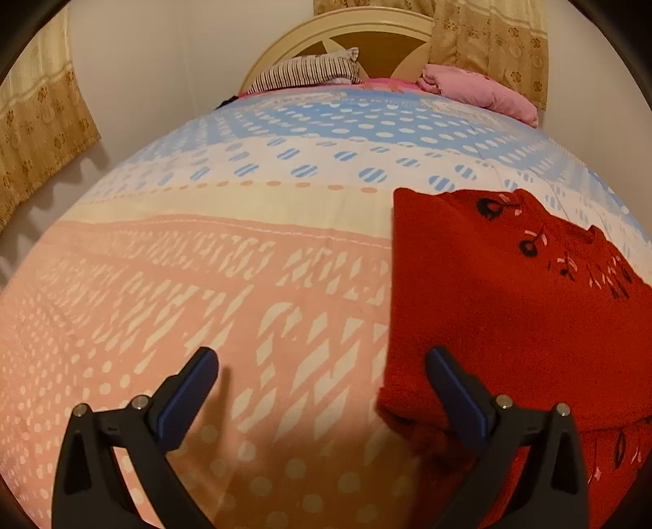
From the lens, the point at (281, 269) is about 165mm away.
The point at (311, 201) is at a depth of 216mm.
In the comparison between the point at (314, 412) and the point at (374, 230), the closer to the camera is the point at (314, 412).
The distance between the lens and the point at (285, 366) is 120mm.
